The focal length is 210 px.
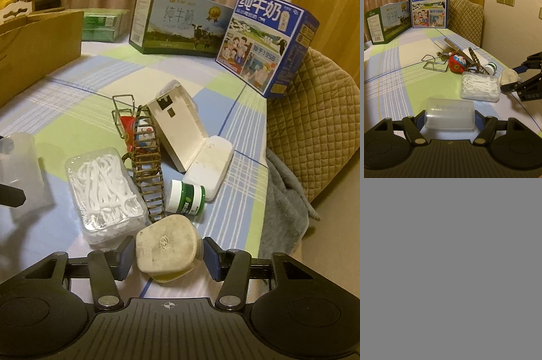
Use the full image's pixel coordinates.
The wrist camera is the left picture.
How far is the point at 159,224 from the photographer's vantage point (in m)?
0.159

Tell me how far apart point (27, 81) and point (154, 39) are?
0.348 metres

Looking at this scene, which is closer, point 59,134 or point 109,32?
point 59,134

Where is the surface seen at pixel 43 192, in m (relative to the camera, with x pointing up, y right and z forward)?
(-0.012, -0.139, 0.180)

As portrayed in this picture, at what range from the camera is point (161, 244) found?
0.486 feet

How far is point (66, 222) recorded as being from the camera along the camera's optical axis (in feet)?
0.559

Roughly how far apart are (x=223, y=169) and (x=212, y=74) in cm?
36.6

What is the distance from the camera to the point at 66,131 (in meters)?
0.245

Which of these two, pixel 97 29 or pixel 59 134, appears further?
pixel 97 29

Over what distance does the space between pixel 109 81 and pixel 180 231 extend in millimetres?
341

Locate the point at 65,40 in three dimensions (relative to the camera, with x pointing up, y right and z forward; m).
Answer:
(0.317, -0.248, 0.333)

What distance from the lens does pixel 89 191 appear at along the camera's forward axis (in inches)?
6.76

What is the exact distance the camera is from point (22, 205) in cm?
16.4

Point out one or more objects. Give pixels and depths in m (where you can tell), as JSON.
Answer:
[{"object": "brown paper bag", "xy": [11, 61]}, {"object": "dirty cream lidded container", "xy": [166, 245], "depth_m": 0.146}, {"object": "open white case", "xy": [183, 136], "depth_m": 0.260}, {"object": "green-white jar", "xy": [187, 198], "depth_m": 0.191}, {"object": "woven ladder", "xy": [148, 164], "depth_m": 0.199}, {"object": "clear floss-pick box", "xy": [105, 191]}]

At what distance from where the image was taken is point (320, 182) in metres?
0.662

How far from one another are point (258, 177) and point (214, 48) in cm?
52.6

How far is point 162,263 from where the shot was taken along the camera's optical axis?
14.0 centimetres
